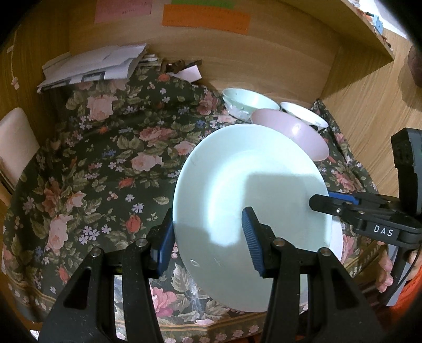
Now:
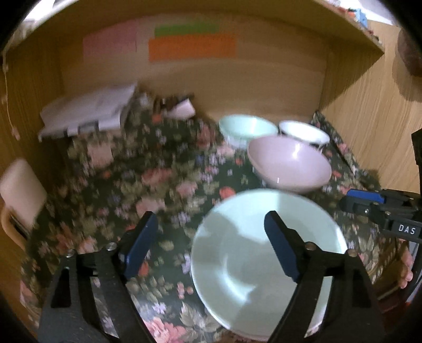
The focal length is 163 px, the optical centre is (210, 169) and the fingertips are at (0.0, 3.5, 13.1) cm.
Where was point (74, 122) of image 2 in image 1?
[78, 73]
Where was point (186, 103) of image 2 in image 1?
[193, 68]
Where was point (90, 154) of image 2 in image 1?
[90, 106]
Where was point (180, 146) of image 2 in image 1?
[181, 108]
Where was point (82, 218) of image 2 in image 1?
[73, 172]
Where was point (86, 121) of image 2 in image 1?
[91, 71]
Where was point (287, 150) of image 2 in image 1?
[288, 126]
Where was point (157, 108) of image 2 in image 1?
[164, 69]
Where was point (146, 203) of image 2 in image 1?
[142, 158]
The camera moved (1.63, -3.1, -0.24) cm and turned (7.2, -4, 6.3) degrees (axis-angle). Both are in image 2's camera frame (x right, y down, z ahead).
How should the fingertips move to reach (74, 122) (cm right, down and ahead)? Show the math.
In image 1: (78, 73)
Lens distortion: too large to triangulate
Depth ≈ 19.4 cm
Right of the camera ≈ -23.1 cm
Down from the camera ≈ -8.0 cm
Offset = (right, down, depth) - fingertips = (-23.1, -8.0, 19.4) - (0.0, 3.5, 13.1) = (-23.1, -11.5, 6.3) cm
Is that point where the fingertips would close? no
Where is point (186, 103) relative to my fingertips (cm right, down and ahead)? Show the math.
In image 1: (193, 68)
Lens distortion: too large to triangulate
Depth ≈ 32.3 cm
Right of the camera ≈ -5.3 cm
Down from the camera ≈ -14.2 cm
Offset = (right, down, depth) - fingertips = (-5.3, -14.2, 32.3) - (0.0, 3.5, 13.1) = (-5.3, -17.7, 19.2) cm
Is that point where the fingertips would close? no
